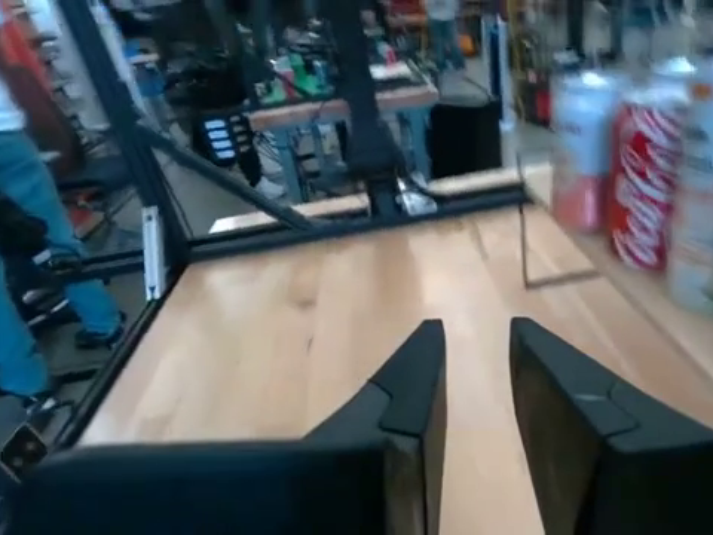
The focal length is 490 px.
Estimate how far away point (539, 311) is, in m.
0.578
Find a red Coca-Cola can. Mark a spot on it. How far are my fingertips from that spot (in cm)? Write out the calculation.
Where the fingertips would meet: at (477, 351), depth ≈ 10.9 cm
Red Coca-Cola can: at (649, 118), depth ≈ 30.7 cm
Ahead = object depth − fingertip depth = 30.7 − 10.9 = 19.8 cm
Right of the fingertips ≈ 12.9 cm
Down from the fingertips ≈ -11.4 cm
Straight-line distance = √(ahead² + right² + down²) = √(19.8² + 12.9² + (-11.4)²) = 26.2 cm
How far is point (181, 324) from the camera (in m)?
0.655
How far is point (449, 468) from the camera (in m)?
0.405
